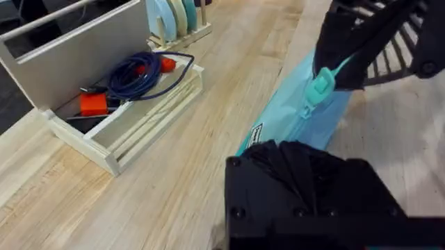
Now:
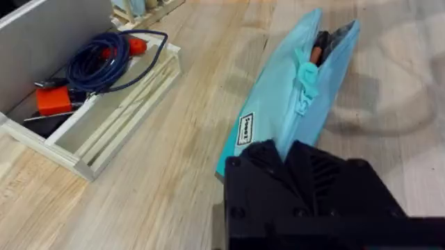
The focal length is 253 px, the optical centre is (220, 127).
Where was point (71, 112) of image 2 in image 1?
[107, 115]
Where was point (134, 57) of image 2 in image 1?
[164, 74]
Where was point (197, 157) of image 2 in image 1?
[211, 163]
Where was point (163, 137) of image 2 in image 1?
[182, 144]
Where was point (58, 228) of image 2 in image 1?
[84, 213]
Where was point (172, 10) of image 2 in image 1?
[199, 39]
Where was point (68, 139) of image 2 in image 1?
[102, 136]
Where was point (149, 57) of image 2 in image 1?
[176, 74]
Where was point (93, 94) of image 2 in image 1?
[127, 101]
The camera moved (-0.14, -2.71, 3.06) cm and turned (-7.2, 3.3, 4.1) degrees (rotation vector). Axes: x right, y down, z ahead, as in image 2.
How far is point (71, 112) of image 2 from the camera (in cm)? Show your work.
In image 1: (107, 115)
Lens distortion: small
With the camera's turn undone = (107, 115) rotated by (7.2, -3.3, -4.1) degrees = (86, 91)
Disparity in y = 91 - 112 = -21 px
Pixels from centre = 91 - 127 = -36 px
Depth = (focal length · move down - pixels from centre · move ahead) / disparity = (253 · (-2.71) - (-36) · 3.06) / (-21) = (-685.63 - (-110.16)) / (-21) = -575.47 / (-21) = 27.4 cm
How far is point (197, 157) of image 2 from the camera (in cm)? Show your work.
In image 1: (211, 163)
Lens distortion: small
With the camera's turn undone = (211, 163) rotated by (7.2, -3.3, -4.1) degrees = (198, 132)
Disparity in y = 132 - 157 = -25 px
Pixels from centre = 132 - 127 = 5 px
Depth = (focal length · move down - pixels from centre · move ahead) / disparity = (253 · (-2.71) - 5 · 3.06) / (-25) = (-685.63 - 15.3) / (-25) = -700.93 / (-25) = 28.0 cm
